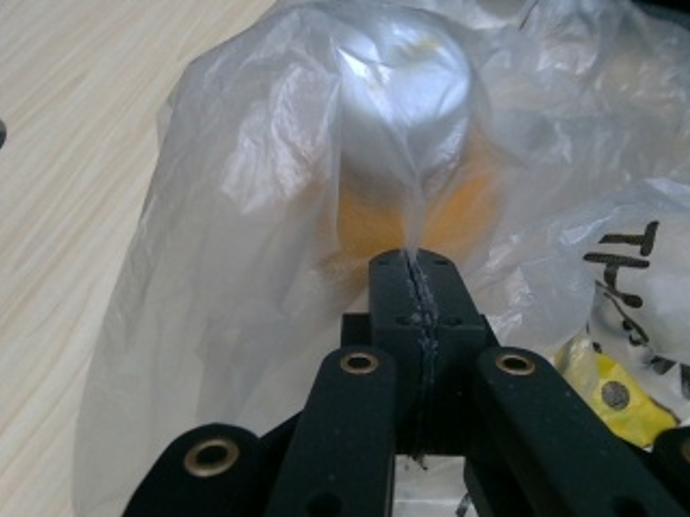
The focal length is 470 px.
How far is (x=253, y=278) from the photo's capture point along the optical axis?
157 mm

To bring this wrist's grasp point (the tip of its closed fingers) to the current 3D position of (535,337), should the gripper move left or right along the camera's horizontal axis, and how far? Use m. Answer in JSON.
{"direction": "right", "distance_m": 0.053}

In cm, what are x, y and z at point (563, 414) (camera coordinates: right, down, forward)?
(2.9, 2.0, 5.9)

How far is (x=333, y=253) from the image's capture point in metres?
0.15

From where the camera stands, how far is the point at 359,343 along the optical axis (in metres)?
0.09

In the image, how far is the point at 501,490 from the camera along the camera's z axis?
0.07 m

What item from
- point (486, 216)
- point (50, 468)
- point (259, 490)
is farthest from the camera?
point (50, 468)

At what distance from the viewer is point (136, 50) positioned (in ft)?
1.14

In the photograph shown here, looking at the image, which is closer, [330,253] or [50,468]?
[330,253]

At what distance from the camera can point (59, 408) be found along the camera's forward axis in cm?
23.6

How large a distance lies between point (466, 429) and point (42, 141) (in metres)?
0.34

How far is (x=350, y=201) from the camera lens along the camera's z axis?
13.7cm

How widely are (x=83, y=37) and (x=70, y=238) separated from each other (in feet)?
0.57

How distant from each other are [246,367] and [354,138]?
91 millimetres

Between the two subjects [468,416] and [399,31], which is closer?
[468,416]

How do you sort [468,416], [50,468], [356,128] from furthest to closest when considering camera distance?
[50,468] > [356,128] > [468,416]

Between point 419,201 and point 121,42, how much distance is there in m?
0.33

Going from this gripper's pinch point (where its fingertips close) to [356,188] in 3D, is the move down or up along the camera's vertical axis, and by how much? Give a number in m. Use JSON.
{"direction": "up", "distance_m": 0.028}

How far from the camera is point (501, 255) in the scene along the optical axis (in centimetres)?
16.1

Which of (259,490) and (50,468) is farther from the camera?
(50,468)

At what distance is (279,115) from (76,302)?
18.8 cm

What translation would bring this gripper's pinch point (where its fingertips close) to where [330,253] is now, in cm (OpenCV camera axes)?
(-1.9, -0.9, 3.3)

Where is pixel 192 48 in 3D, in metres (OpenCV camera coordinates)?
(-0.111, -0.154, 0.346)

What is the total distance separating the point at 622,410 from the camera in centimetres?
19.3

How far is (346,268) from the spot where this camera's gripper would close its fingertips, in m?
0.04

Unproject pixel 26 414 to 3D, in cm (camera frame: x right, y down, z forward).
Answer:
(-15.6, 7.7, 23.6)

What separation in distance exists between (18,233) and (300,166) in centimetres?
23.1
